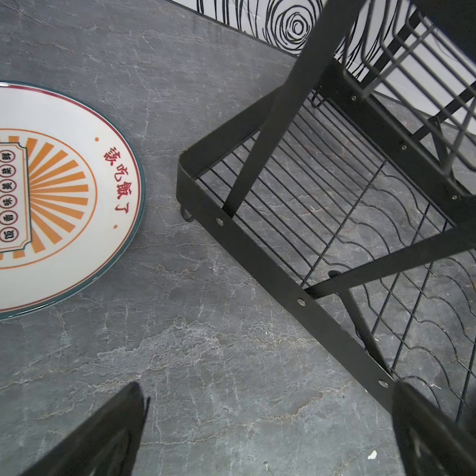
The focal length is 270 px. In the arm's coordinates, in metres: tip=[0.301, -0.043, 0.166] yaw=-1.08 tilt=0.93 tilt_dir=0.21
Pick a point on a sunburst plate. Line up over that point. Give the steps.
Sunburst plate: pixel (6, 197)
Going straight down, the gripper lands at: (202, 379)
Offset right in the image ≈ -0.176 m
Offset up in the image ≈ 0.134 m
Image right, in the arm's axes = (cos(yaw), sin(yaw)) = (cos(-1.08), sin(-1.08)) = (0.471, -0.882)
Image up, in the arm's axes = (-sin(yaw), cos(yaw)) = (0.882, 0.471)
Move = offset right * image right + offset up * image up = -0.176 * (0.471, -0.882) + 0.134 * (0.882, 0.471) = (0.035, 0.218) m
Target = tip + move = (0.301, -0.043) + (0.035, 0.218) = (0.336, 0.175) m
Length of the move = sqrt(0.035^2 + 0.218^2) = 0.221 m
Lined up before the move (within 0.02 m)? 0.221 >= 0.02, so no
